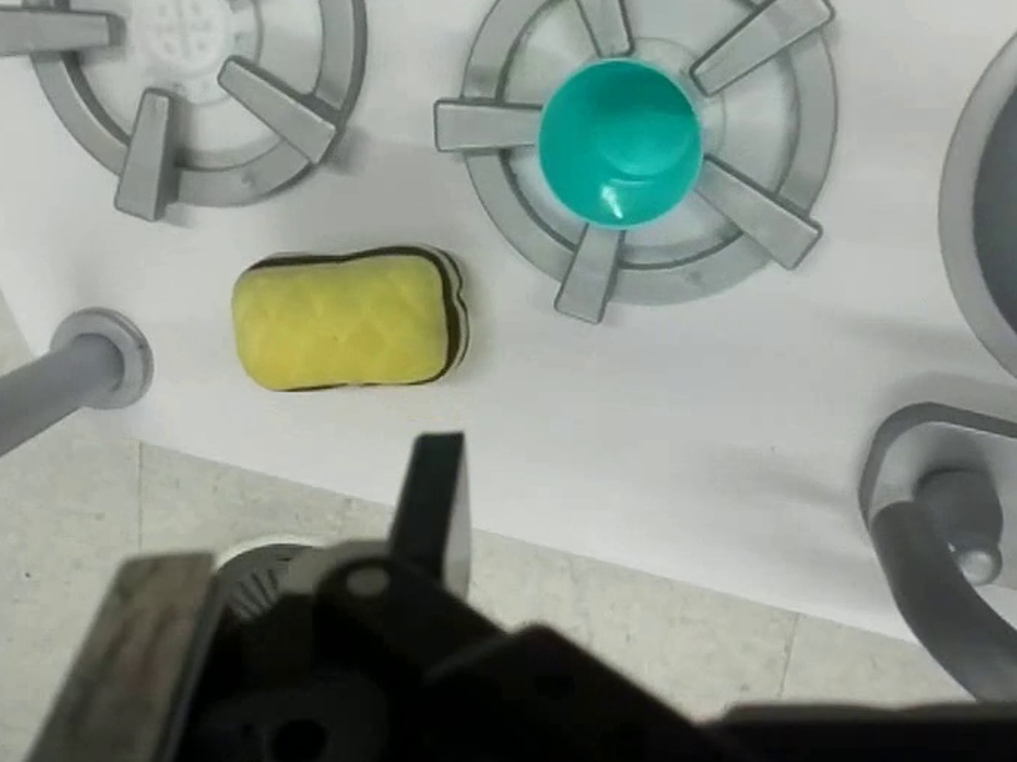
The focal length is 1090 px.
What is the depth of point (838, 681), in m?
1.173
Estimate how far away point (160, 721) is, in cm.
9.4
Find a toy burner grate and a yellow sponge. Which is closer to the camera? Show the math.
Toy burner grate: pixel (766, 33), depth ≈ 38.7 cm
Yellow sponge: pixel (341, 320), depth ≈ 43.0 cm
Comparison: 38.7 < 43.0
Answer: toy burner grate
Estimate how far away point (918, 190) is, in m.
0.402
